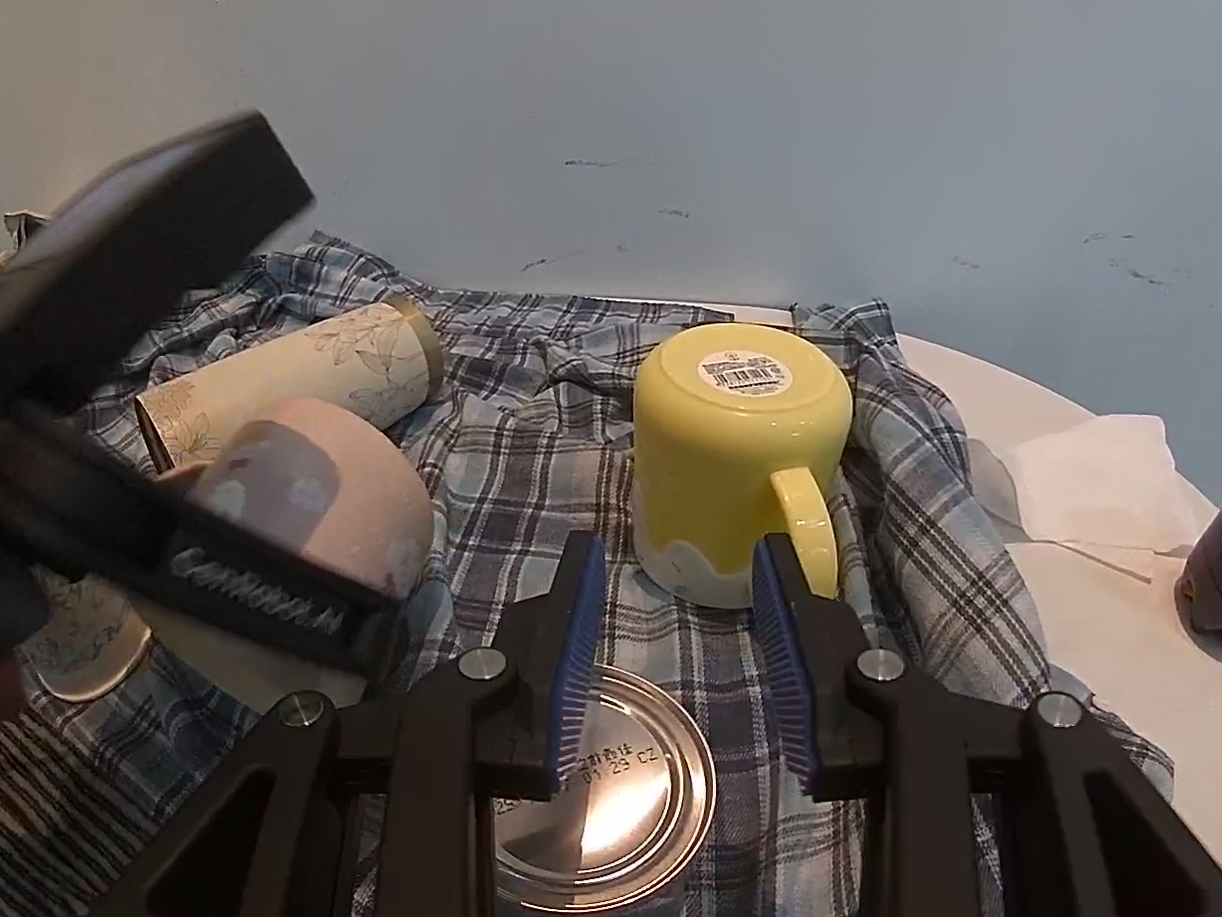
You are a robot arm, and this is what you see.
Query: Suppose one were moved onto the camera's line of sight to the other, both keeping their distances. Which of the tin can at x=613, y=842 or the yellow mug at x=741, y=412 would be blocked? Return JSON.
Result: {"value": "the yellow mug"}
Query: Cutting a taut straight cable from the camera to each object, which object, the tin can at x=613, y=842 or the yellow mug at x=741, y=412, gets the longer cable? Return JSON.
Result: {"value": "the yellow mug"}
